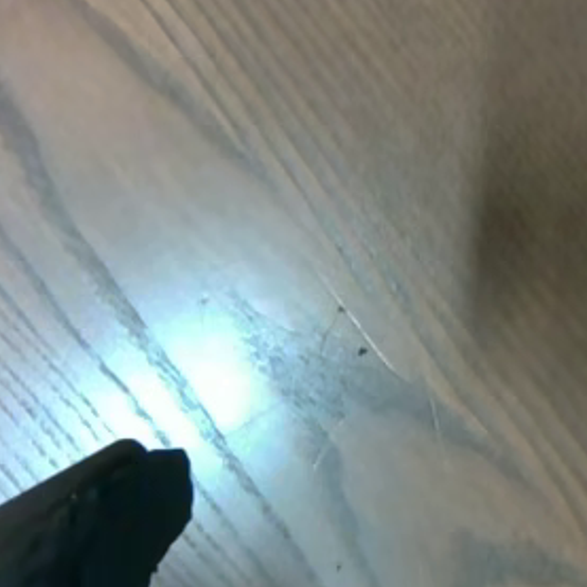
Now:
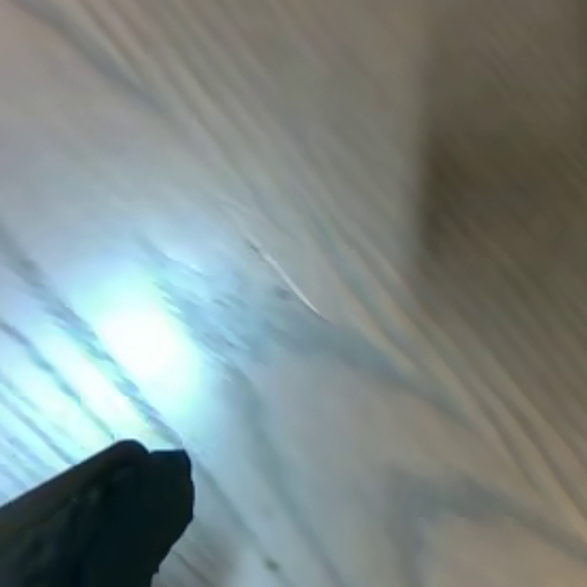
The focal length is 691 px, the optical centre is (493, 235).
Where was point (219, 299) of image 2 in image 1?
[302, 355]
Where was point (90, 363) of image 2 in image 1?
[183, 413]
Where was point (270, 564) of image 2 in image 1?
out of view
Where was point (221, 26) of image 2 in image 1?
[321, 101]
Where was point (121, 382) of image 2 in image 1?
[211, 433]
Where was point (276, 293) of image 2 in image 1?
[356, 351]
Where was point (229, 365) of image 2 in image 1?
[309, 420]
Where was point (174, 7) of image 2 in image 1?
[280, 83]
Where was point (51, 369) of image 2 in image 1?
[148, 417]
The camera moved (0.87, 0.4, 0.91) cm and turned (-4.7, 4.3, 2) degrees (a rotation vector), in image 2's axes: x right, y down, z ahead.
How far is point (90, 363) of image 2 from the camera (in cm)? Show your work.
In image 1: (183, 413)
Lens distortion: small
Without the rotation = (183, 413) rotated by (4.7, -4.3, -2) degrees = (131, 371)
Shift in x = 131 - 90 = 41 px
Pixels from centre = 131 - 493 = -362 px
Depth = (focal length * move right - pixels from centre * move ahead) / shift = (691 * 0.87 - (-362) * 0.91) / 41 = (601.17 - (-329.42)) / 41 = 930.59 / 41 = 22.7 cm
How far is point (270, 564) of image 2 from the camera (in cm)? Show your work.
In image 1: out of view, so can't triangulate
Depth by eye ~ 24.6 cm
